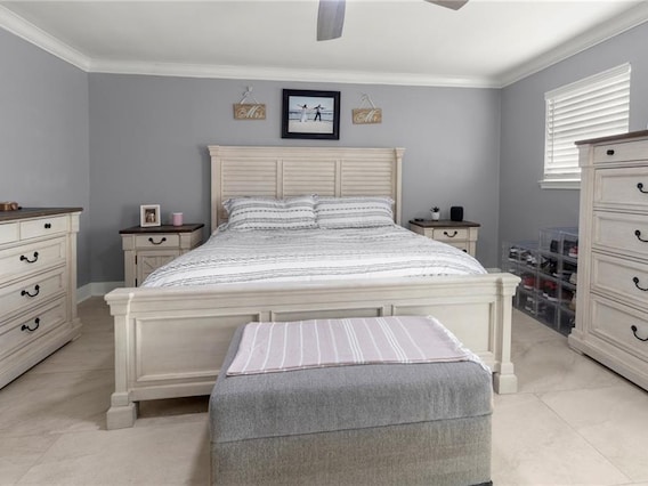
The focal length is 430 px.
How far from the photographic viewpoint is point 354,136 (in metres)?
4.39

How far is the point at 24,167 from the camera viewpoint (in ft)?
10.6

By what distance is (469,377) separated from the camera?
4.55 ft

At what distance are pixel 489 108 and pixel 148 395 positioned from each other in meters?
4.26

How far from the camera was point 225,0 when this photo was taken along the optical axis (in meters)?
2.74

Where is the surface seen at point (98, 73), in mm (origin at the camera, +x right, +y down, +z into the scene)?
(-2123, -1599, 4088)

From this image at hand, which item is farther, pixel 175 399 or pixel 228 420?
pixel 175 399

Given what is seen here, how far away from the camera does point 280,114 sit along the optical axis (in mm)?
4267

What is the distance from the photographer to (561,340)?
2.95m

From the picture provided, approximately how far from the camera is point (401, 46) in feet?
11.6

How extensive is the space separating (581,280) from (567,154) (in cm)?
141

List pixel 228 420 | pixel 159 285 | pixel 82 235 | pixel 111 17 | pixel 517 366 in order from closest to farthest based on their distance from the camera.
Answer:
1. pixel 228 420
2. pixel 159 285
3. pixel 517 366
4. pixel 111 17
5. pixel 82 235

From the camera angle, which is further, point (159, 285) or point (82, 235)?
point (82, 235)

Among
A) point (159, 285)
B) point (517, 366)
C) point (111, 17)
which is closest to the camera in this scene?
point (159, 285)

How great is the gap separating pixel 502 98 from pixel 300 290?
3729mm

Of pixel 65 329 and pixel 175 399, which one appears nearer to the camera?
pixel 175 399

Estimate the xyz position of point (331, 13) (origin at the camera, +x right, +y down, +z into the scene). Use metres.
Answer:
(0.04, -1.28, 2.36)

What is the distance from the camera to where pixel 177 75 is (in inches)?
163

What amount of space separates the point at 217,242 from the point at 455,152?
2.92m

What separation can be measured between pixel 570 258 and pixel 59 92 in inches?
168

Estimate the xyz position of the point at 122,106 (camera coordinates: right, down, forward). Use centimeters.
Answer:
(-192, -130, 413)

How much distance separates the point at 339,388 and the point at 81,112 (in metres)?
3.89

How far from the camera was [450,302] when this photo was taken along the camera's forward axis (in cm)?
211
